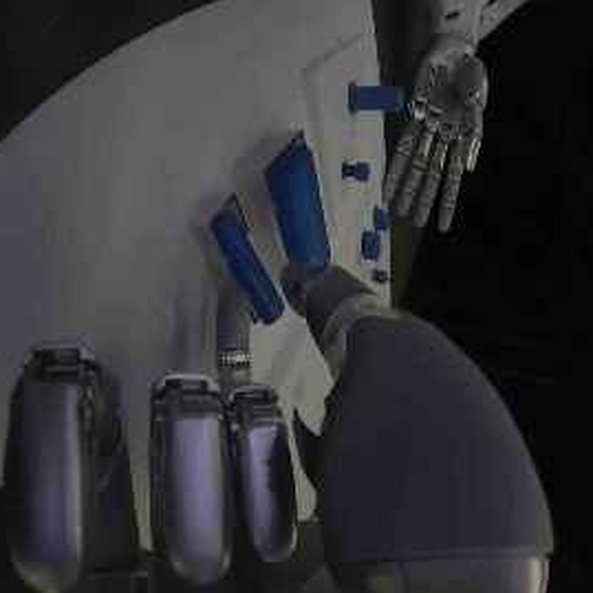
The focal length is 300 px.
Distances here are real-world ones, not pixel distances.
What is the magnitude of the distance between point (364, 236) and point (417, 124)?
0.132 metres

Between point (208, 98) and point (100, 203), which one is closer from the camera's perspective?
point (100, 203)

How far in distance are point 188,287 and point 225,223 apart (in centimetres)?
3.2

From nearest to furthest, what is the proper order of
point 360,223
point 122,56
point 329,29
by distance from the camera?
point 122,56
point 329,29
point 360,223

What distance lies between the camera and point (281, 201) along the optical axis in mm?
154

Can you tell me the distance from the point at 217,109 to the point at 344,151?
15.0 centimetres

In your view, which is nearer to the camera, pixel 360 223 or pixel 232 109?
pixel 232 109

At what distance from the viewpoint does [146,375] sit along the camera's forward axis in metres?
0.128

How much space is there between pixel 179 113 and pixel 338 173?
0.527 feet

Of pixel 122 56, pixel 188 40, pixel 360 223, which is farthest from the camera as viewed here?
pixel 360 223

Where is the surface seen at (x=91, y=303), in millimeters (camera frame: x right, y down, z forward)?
(-82, 0, 103)

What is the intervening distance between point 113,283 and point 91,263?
12mm

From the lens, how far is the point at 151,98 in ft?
0.365

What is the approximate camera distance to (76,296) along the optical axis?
0.097 meters

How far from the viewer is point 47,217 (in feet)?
0.274

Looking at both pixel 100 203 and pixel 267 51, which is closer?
pixel 100 203

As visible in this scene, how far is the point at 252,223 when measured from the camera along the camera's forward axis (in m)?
0.173

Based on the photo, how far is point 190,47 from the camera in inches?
4.80

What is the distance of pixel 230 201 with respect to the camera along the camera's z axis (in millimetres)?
157

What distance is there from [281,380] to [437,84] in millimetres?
326

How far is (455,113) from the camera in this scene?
0.302m

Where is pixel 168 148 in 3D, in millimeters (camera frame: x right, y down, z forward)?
(-58, -56, 124)

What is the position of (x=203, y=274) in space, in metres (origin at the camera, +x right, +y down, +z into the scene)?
(-0.048, -0.010, 0.151)
